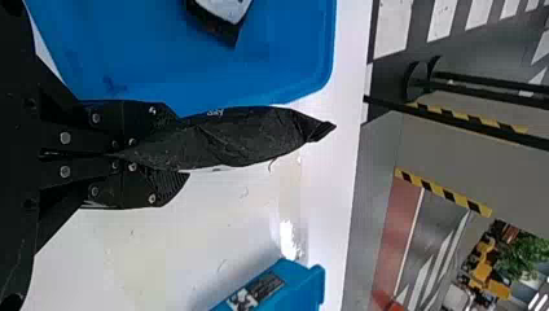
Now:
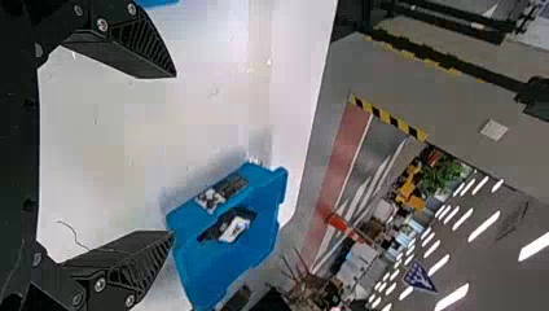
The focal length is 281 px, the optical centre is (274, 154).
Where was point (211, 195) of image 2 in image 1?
[243, 296]
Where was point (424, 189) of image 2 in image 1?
[504, 272]
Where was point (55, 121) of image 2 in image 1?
[95, 234]
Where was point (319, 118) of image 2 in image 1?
[365, 195]
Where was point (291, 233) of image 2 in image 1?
out of view
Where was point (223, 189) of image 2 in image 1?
[255, 290]
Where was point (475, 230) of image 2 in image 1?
out of view
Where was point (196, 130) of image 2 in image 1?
[227, 230]
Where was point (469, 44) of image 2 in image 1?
[521, 112]
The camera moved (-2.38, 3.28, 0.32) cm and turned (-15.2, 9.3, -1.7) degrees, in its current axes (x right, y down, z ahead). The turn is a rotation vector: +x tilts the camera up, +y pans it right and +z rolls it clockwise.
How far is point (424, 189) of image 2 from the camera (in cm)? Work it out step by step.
In image 1: (504, 272)
Lens distortion: small
Without the rotation = (504, 272) rotated by (15.2, -9.3, 1.7) degrees = (422, 189)
Parallax in x = 422 − 424 = -2 px, too small to triangulate
Estimated depth ≈ 994.5 cm
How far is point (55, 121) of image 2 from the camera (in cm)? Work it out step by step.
In image 1: (95, 234)
Lens distortion: small
Without the rotation = (95, 234) rotated by (15.2, -9.3, 1.7) degrees = (30, 156)
Parallax in y = 156 − 121 = 35 px
Pixels from centre = 156 − 154 = 2 px
Depth = (focal length × move down − pixels from centre × move ahead) ÷ parallax = (281 × 3.28 − 2 × 0.32) ÷ 35 = (921.68 − 0.64) ÷ 35 = 921.04 ÷ 35 = 26.3 cm
